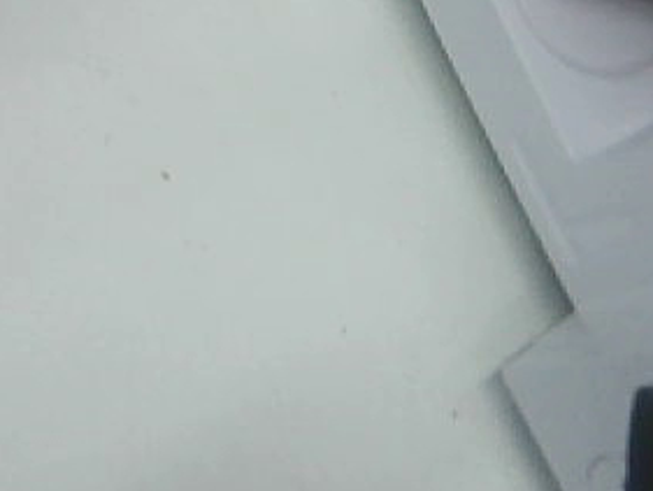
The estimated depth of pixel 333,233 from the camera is 331 millimeters.
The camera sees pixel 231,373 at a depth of 310 millimeters.
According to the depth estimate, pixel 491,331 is 355 millimeters from the camera.
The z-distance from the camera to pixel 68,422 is 288 millimeters.
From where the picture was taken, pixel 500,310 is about 357 millimeters away.
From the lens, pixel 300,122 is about 332 millimeters away.
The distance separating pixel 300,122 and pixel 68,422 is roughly 107 millimeters.
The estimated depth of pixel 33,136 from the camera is 298 millimeters.
